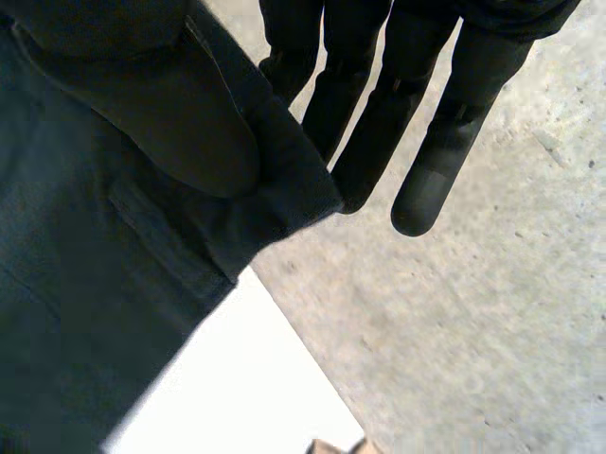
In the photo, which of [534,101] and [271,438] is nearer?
[271,438]

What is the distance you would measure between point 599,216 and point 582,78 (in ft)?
0.720

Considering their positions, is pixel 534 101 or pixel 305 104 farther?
pixel 305 104

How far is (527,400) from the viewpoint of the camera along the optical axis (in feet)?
2.083

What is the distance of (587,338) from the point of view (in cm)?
60.2

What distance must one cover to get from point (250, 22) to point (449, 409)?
2.771 feet

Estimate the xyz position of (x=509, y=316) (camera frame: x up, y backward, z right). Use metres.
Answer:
(-0.159, -0.637, 0.362)

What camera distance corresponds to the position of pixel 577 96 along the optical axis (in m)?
0.588

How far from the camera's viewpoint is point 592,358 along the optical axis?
601mm

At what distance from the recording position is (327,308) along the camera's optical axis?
742 mm

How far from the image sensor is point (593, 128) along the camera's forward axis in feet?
1.917

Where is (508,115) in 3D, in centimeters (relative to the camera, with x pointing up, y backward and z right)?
(18.2, -62.0, 35.1)

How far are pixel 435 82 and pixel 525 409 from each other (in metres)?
0.589

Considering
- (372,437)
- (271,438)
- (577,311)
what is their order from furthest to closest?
1. (372,437)
2. (577,311)
3. (271,438)

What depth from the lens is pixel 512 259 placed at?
631 millimetres

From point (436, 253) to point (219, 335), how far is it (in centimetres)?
40.0

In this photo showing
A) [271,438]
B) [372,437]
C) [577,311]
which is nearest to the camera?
[271,438]

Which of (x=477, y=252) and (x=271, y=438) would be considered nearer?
(x=271, y=438)

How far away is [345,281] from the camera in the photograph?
727 millimetres

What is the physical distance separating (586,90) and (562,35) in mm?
96

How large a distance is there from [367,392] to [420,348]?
140mm

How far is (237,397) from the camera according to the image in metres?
0.508

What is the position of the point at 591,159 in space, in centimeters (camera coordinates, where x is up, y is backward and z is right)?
(10.3, -58.7, 46.4)
